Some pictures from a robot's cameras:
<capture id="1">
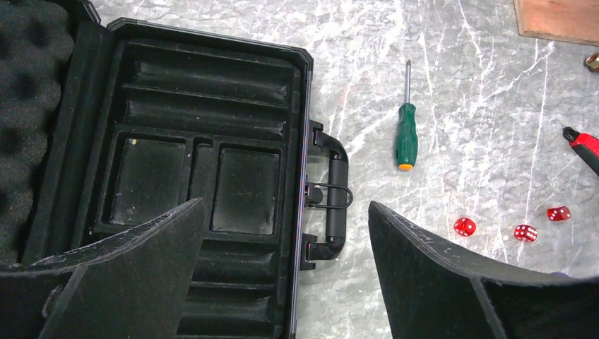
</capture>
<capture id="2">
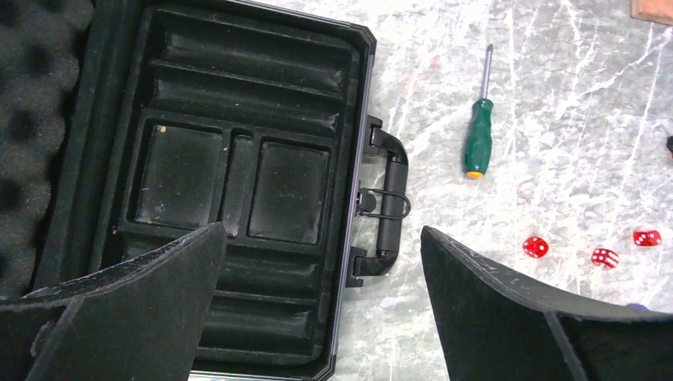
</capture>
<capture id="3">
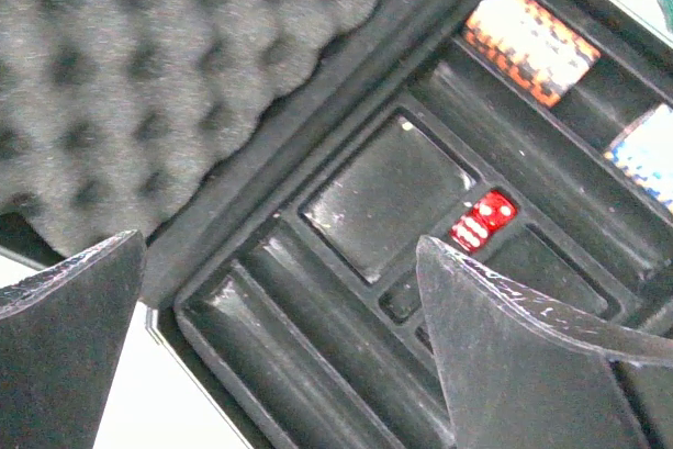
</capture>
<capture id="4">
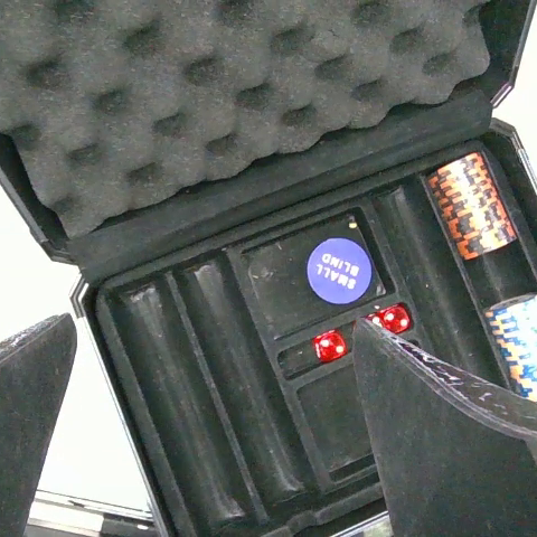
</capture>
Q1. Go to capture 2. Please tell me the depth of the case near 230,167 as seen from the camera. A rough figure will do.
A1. approximately 32cm

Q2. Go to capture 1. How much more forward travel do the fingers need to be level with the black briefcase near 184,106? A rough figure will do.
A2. approximately 19cm

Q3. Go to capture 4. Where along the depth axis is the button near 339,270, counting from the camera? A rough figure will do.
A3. approximately 35cm

